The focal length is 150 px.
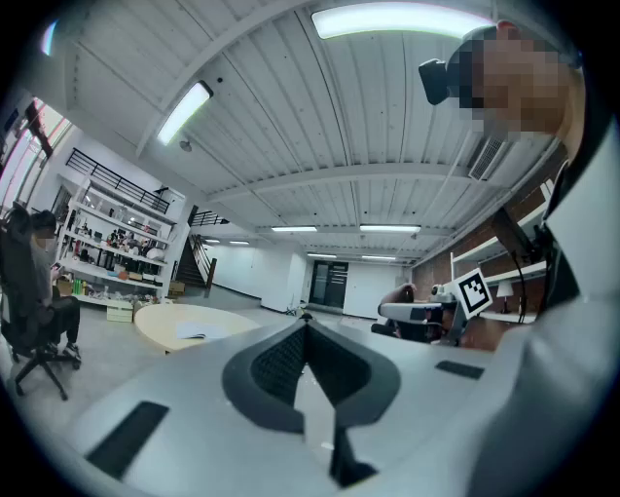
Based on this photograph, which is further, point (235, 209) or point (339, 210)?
point (235, 209)

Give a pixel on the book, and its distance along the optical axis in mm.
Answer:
(197, 334), 698 mm

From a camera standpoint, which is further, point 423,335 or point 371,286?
point 371,286

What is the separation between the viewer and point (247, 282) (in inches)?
226.37

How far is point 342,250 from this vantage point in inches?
225.73

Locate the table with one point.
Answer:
(167, 324)

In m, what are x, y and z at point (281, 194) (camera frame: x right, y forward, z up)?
(-0.594, 2.959, 1.145)

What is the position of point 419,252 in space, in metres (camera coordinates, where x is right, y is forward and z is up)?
(4.132, 4.786, -0.165)

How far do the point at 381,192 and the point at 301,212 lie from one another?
197.5cm

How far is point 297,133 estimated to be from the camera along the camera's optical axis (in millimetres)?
1550

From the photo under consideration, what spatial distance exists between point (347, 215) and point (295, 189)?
1412 millimetres

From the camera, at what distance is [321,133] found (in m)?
1.531

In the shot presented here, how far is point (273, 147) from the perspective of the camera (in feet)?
5.893

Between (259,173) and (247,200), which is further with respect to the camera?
(247,200)

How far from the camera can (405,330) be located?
0.218 m

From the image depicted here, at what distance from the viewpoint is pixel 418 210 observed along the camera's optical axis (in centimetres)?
264.4

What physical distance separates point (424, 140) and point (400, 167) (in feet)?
1.544

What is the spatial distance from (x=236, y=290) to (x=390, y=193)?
21.220 feet

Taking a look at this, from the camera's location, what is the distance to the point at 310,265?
645.1cm
